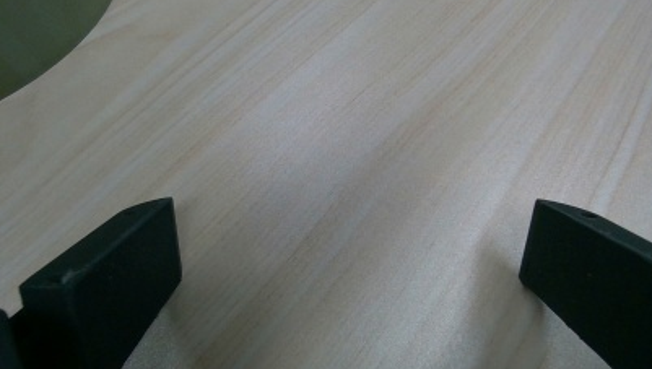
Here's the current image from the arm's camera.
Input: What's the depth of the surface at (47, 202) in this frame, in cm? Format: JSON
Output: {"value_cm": 10.4}
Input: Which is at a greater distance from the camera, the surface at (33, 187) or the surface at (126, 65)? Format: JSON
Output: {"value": "surface at (126, 65)"}
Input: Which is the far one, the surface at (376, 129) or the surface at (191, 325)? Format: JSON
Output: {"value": "surface at (376, 129)"}
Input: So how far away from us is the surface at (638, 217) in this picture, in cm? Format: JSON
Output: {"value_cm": 10.7}
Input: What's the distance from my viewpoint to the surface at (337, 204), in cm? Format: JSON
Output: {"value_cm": 10.6}
